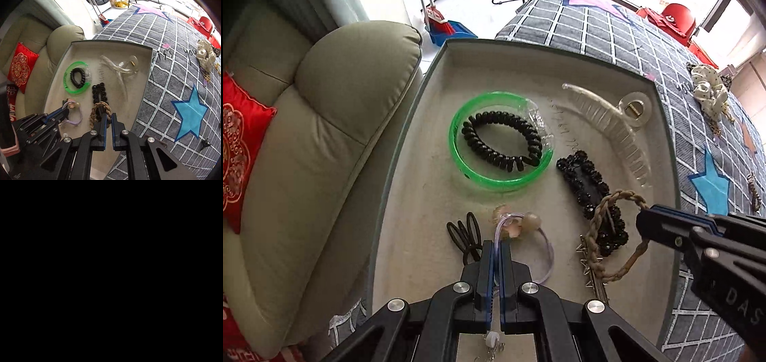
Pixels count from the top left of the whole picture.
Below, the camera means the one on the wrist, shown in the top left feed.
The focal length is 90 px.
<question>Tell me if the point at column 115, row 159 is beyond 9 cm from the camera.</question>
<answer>yes</answer>
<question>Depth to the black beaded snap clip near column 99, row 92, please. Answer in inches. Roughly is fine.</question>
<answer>7 in from the camera.</answer>
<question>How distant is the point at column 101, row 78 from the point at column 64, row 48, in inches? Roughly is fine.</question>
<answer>roughly 13 in</answer>
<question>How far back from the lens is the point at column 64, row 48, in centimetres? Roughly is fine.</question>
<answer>It's 35 cm away.</answer>
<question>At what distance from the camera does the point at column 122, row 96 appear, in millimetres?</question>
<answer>It's about 159 mm away.</answer>
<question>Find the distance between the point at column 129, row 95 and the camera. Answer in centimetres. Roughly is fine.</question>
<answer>The point at column 129, row 95 sits about 16 cm away.</answer>
